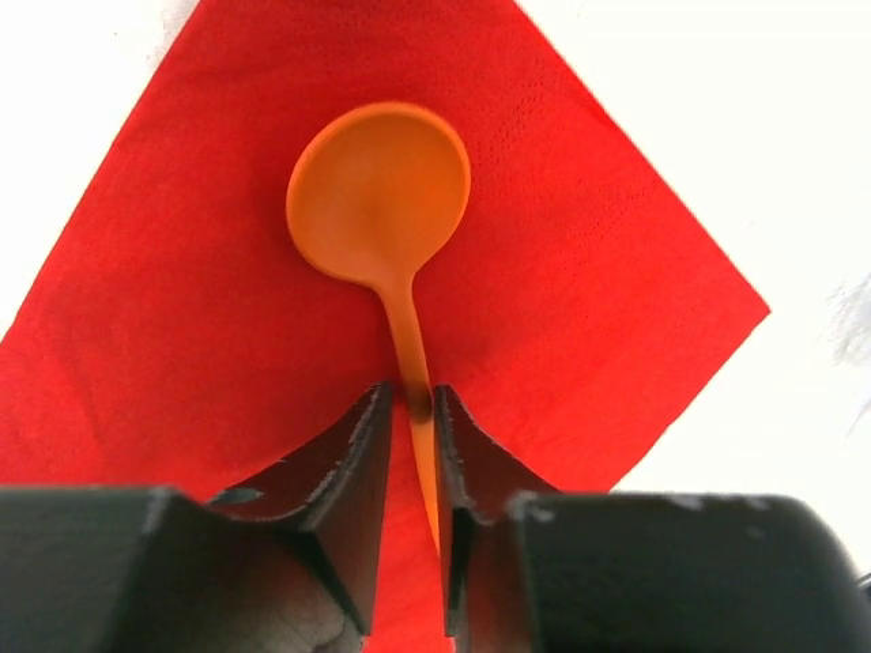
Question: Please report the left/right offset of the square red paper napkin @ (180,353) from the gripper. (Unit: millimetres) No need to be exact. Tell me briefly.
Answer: That's 55 mm to the left.

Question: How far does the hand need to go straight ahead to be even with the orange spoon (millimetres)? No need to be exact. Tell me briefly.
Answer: I'd say 17 mm.

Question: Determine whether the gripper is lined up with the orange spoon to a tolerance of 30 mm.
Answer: nope

